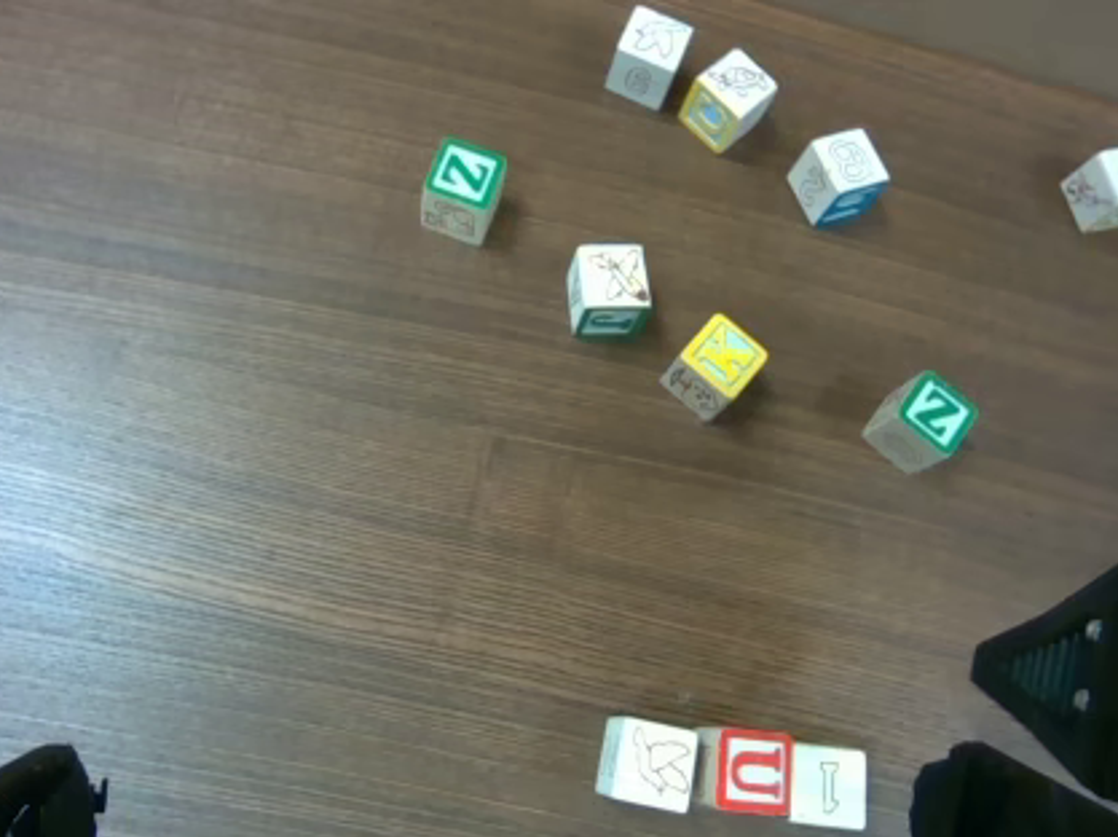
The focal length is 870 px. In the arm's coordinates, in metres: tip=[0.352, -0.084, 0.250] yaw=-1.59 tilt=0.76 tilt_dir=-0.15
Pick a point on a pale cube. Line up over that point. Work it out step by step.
Pale cube: at (644, 89)
Going straight down, the gripper lands at: (428, 764)
Offset right in the picture ~ 0.094 m
Offset up in the picture ~ 0.320 m
Picture right, in the arm's axes = (cos(yaw), sin(yaw)) = (cos(-1.59), sin(-1.59)) = (-0.019, -1.000)
Picture up, in the arm's axes = (-sin(yaw), cos(yaw)) = (1.000, -0.019)
Move = offset right * picture right + offset up * picture up = 0.094 * (-0.019, -1.000) + 0.320 * (1.000, -0.019) = (0.318, -0.100) m
Goal = tip + move = (0.352, -0.084) + (0.318, -0.100) = (0.670, -0.184) m
Distance to move = sqrt(0.318**2 + (-0.100)**2) = 0.333 m
Lined up already (within 0.02 m)? 0.333 >= 0.02, so no
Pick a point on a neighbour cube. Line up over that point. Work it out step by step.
Neighbour cube: at (467, 175)
Going straight down, the gripper lands at: (428, 764)
Offset right in the picture ~ 0.006 m
Offset up in the picture ~ 0.247 m
Picture right, in the arm's axes = (cos(yaw), sin(yaw)) = (cos(-1.59), sin(-1.59)) = (-0.019, -1.000)
Picture up, in the arm's axes = (-sin(yaw), cos(yaw)) = (1.000, -0.019)
Move = offset right * picture right + offset up * picture up = 0.006 * (-0.019, -1.000) + 0.247 * (1.000, -0.019) = (0.247, -0.011) m
Goal = tip + move = (0.352, -0.084) + (0.247, -0.011) = (0.599, -0.095) m
Distance to move = sqrt(0.247**2 + (-0.011)**2) = 0.247 m
Lined up already (within 0.02 m)? 0.247 >= 0.02, so no
